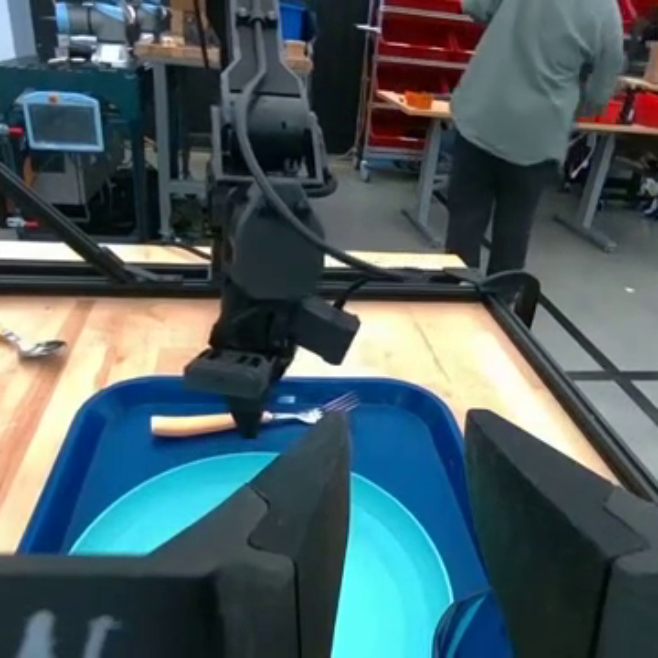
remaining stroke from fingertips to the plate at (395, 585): 220 mm.
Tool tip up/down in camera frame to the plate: Down.
